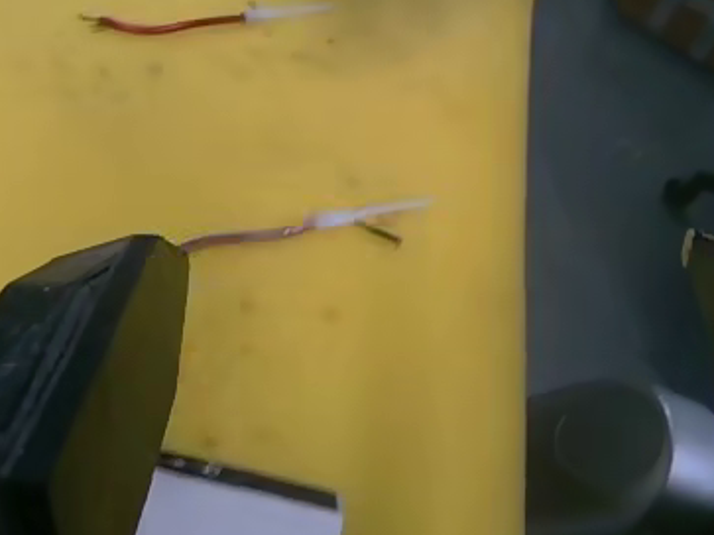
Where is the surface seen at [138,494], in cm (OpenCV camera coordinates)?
(-2.3, 2.3, 8.3)

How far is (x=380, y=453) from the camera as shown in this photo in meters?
0.204

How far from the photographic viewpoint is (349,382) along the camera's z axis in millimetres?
215

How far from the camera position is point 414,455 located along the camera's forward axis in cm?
20.5

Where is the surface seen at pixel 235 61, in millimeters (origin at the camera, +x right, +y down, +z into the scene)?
(-47, -79, 292)

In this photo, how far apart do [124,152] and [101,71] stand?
4.2 cm

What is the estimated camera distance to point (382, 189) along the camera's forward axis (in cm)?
26.5

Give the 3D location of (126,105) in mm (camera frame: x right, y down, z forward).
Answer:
(-79, -56, 264)

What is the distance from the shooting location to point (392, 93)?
0.302m

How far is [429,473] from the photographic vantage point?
0.666ft

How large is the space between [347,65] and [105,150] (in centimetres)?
10.6

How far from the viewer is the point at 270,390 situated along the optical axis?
20.9 cm

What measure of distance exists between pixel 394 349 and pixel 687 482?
229mm

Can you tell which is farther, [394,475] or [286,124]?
[286,124]

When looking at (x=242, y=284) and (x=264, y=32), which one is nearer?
(x=242, y=284)

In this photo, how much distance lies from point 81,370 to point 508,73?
29.3cm

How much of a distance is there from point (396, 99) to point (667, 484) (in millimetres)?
229

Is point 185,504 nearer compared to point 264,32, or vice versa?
point 185,504

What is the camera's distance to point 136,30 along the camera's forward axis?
0.291 metres

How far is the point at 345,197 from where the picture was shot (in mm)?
259
